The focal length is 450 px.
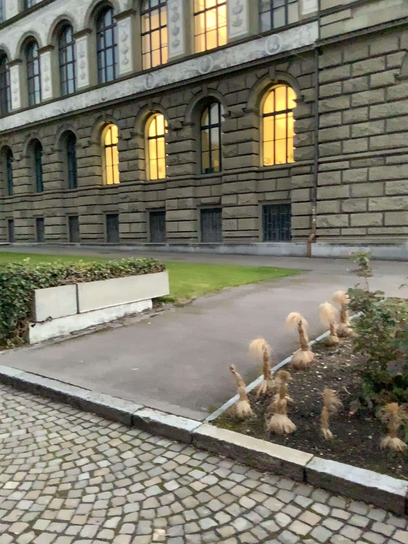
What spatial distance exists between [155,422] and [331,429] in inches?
51.2

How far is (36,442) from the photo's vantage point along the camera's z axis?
10.8ft

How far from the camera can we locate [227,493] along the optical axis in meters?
2.58

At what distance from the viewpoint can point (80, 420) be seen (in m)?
3.62

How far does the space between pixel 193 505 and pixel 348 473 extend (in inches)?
35.2

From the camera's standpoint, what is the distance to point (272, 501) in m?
2.49

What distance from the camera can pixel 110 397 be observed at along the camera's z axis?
3822 mm

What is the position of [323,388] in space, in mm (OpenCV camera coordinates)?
(923, 946, 3463)

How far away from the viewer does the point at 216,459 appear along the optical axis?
2943mm

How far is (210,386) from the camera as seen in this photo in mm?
3996

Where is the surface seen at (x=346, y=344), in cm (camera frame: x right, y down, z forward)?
(138, 75, 432)

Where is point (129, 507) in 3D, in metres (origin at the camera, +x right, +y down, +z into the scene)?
(-0.40, 1.33, 2.48)

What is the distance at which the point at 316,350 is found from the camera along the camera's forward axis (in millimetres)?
4406

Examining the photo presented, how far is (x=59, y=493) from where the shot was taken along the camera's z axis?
8.65 feet

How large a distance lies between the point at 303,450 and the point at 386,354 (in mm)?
909
